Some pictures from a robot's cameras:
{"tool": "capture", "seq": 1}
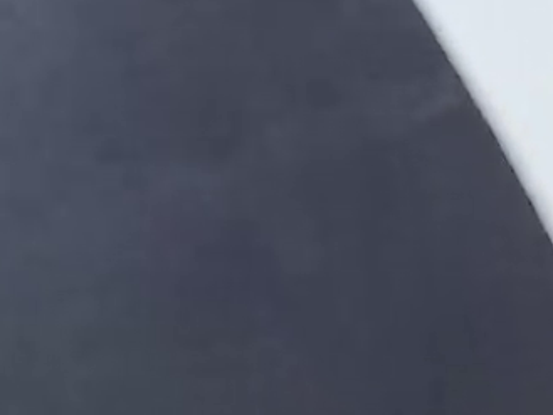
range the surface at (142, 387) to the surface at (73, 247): 0.096 m
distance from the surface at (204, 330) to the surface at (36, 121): 0.190 m
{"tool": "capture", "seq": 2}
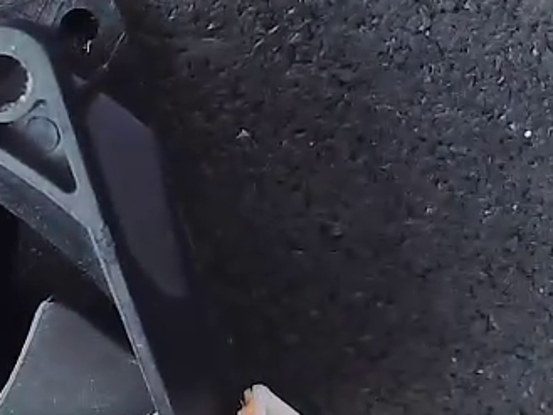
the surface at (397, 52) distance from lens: 0.100 m
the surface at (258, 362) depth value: 0.116 m
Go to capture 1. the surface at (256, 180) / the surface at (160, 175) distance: 0.054 m
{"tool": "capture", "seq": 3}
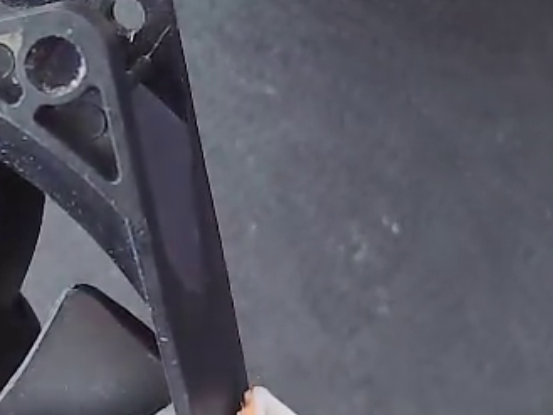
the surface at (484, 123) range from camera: 0.294 m
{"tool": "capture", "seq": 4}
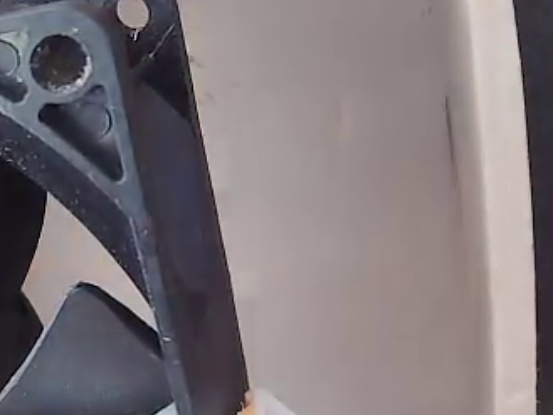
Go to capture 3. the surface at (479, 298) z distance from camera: 0.305 m
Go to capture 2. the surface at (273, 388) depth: 0.117 m
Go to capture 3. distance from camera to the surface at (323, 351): 0.327 m
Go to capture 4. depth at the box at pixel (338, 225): 0.204 m
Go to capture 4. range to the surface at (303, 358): 0.212 m
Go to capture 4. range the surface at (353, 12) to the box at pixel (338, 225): 0.047 m
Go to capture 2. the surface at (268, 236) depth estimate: 0.110 m
